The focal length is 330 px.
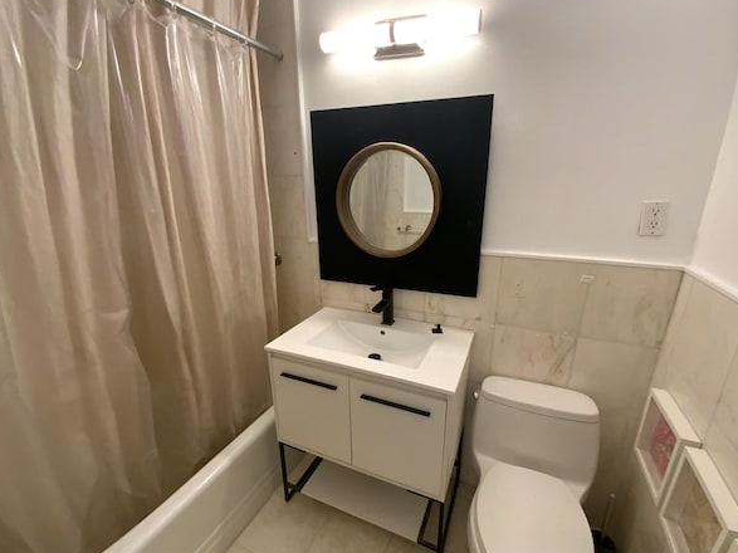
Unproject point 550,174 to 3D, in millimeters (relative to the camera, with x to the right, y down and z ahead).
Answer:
(632, -355, 1143)

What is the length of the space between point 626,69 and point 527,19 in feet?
1.14

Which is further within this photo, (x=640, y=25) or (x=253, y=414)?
(x=253, y=414)

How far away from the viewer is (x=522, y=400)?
1.21m

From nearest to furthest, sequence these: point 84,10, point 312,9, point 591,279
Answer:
point 84,10 → point 591,279 → point 312,9

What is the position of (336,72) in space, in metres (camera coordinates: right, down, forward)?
(-0.13, -0.83, 1.37)

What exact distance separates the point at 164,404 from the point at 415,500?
3.66ft

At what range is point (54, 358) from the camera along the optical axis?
0.88 metres

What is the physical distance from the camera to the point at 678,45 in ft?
3.08

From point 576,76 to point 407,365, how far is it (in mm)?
1157

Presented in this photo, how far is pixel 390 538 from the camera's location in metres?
1.35

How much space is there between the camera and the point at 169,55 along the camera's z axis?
1.08 meters

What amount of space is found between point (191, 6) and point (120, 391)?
4.19 ft

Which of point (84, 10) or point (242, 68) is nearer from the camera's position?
point (84, 10)

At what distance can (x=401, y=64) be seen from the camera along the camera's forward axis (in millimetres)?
1255

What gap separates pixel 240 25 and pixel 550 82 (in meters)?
1.17

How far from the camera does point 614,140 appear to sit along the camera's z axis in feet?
3.43

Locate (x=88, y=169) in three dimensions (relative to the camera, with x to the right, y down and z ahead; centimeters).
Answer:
(-77, -29, 93)

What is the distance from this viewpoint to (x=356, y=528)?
54.7 inches

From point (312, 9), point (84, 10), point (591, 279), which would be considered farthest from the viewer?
point (312, 9)

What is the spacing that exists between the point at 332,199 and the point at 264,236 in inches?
14.0

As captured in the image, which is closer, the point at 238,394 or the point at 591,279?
the point at 591,279

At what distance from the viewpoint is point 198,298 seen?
1.28 metres
